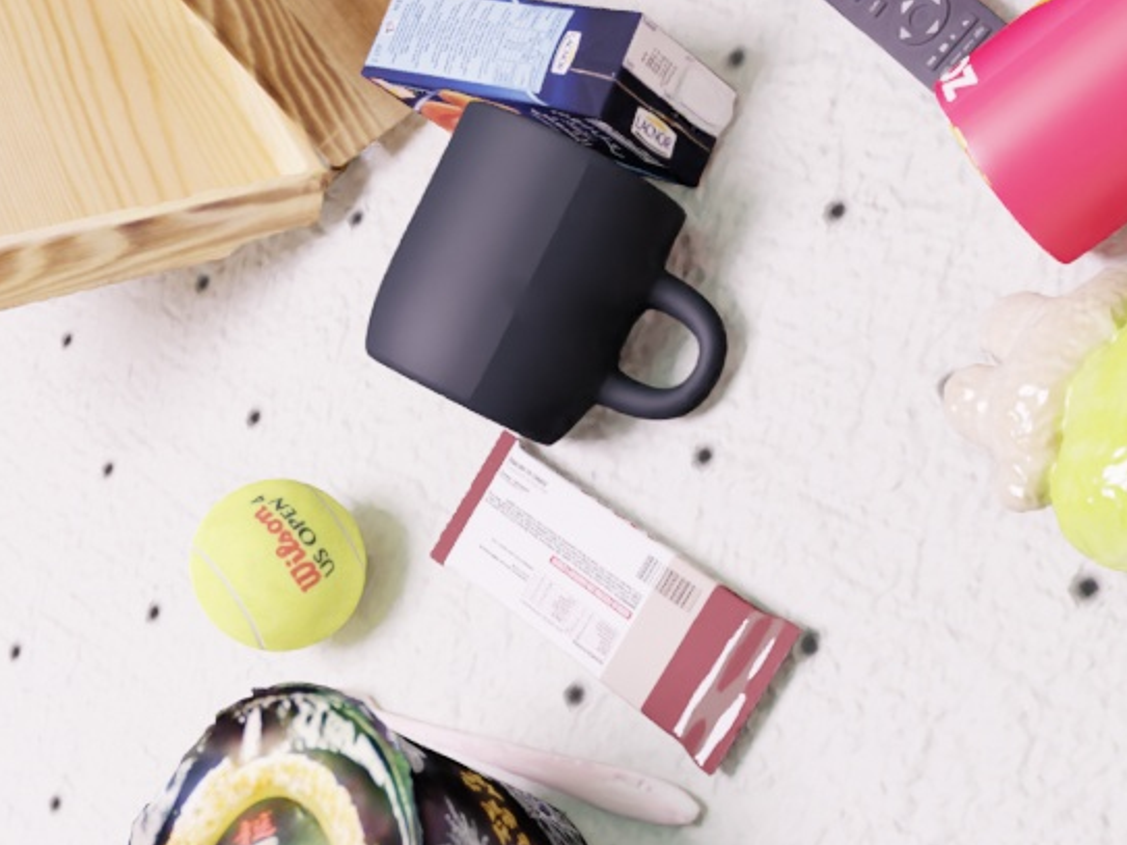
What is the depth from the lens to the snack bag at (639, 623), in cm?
65.1
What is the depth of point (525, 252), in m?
0.616
